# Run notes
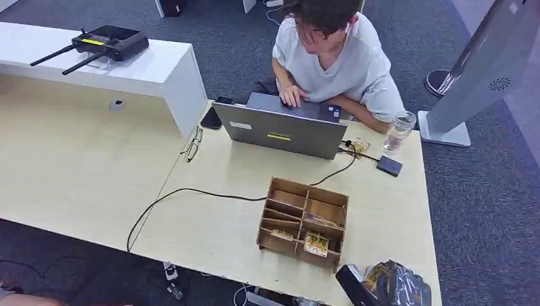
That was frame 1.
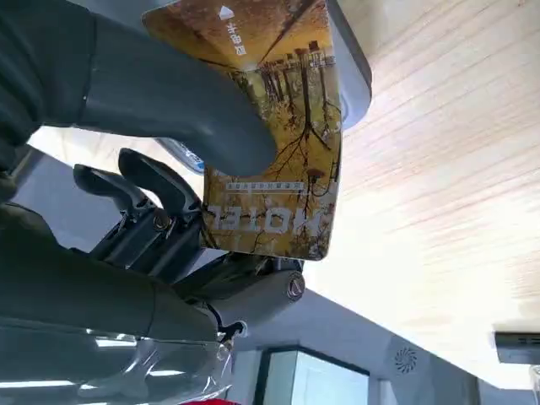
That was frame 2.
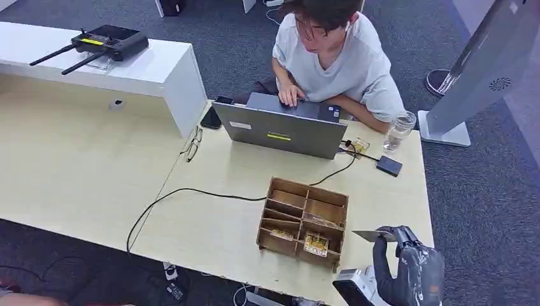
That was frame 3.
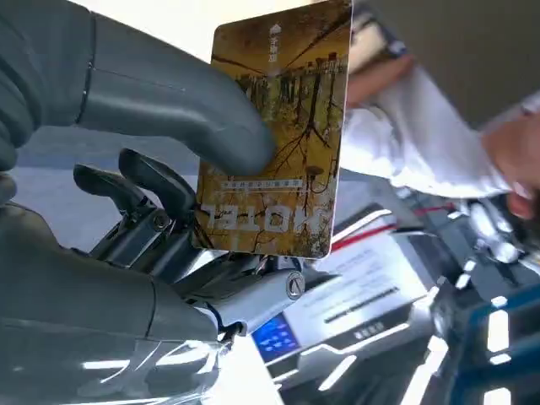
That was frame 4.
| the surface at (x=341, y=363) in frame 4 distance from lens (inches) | 158.1 |
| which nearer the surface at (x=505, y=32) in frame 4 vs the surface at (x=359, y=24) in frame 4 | surface at (x=505, y=32) in frame 4 |
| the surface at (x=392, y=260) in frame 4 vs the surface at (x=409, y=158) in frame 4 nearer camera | surface at (x=409, y=158) in frame 4 |
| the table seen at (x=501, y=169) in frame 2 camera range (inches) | 6.2 |
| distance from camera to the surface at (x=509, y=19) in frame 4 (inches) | 12.5 |
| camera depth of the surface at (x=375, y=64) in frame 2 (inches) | 5.1 |
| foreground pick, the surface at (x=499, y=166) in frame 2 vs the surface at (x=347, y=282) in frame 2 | surface at (x=499, y=166) in frame 2 |
